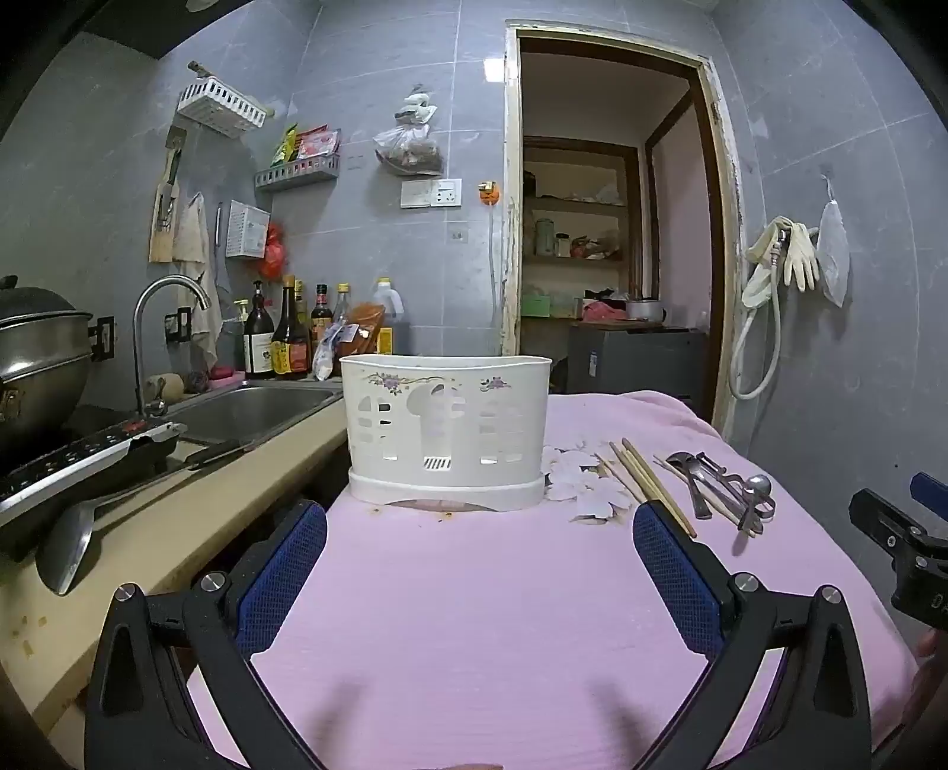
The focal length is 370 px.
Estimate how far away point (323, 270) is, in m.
0.965
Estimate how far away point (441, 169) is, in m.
0.866
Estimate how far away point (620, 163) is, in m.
1.907
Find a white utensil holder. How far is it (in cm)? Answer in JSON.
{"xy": [445, 430], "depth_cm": 29.4}
